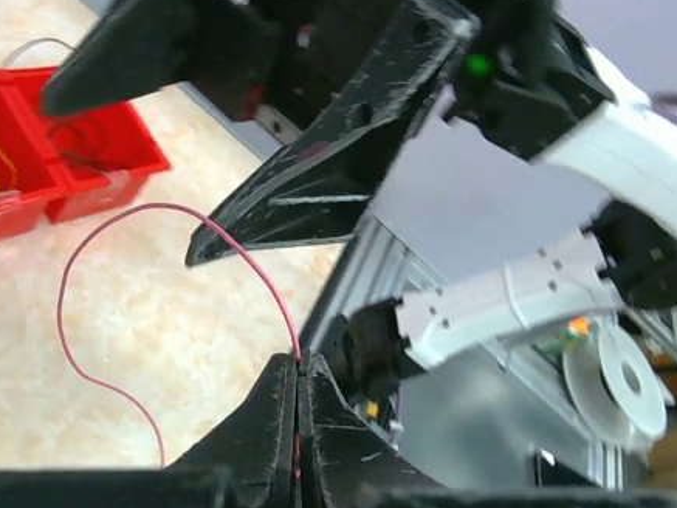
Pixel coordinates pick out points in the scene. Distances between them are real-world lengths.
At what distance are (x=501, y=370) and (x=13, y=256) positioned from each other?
70.8cm

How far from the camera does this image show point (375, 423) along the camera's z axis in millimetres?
724

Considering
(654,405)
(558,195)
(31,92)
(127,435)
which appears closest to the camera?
(127,435)

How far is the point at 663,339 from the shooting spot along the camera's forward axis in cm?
139.5

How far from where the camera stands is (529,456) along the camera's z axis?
34.66 inches

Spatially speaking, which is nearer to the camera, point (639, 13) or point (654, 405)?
point (639, 13)

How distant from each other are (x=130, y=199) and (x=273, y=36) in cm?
42.8

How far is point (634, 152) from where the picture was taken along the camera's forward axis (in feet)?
1.29

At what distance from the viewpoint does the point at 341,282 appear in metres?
0.82

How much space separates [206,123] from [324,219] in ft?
2.00

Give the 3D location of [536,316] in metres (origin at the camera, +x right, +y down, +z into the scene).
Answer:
(0.177, 0.057, 0.554)

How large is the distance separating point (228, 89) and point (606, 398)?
3.261 ft

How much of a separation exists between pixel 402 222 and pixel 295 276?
238 millimetres

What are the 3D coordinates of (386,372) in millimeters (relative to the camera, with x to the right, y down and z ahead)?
(47, 118, 603)

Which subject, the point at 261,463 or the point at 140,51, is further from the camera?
the point at 140,51

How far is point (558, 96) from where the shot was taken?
329mm

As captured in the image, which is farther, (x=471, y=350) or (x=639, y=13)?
(x=471, y=350)

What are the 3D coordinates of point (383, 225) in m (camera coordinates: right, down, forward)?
(0.068, -0.043, 0.949)

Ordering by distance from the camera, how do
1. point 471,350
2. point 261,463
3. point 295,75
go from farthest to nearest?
point 471,350
point 295,75
point 261,463

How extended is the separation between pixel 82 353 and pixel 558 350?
81.1cm

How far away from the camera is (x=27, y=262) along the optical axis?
21.75 inches

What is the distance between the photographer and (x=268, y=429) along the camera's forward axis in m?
0.09

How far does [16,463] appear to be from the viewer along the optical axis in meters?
0.46
